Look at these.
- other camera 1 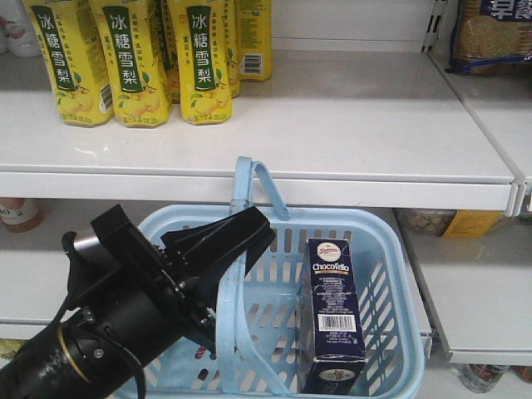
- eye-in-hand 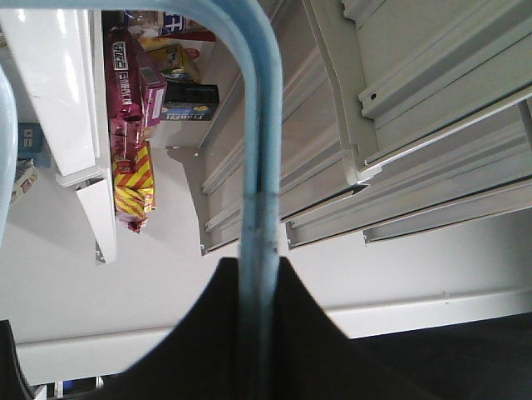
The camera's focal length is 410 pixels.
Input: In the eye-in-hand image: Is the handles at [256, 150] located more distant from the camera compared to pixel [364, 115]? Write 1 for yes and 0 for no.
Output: 0
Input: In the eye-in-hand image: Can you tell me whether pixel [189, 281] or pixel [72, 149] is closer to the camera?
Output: pixel [72, 149]
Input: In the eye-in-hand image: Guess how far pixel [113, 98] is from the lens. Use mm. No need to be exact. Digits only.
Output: 506
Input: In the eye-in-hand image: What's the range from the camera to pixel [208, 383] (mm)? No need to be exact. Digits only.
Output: 61
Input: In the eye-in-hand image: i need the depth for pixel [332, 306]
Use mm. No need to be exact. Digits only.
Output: 1475
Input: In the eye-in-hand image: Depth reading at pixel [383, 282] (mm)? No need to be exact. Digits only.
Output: 1543
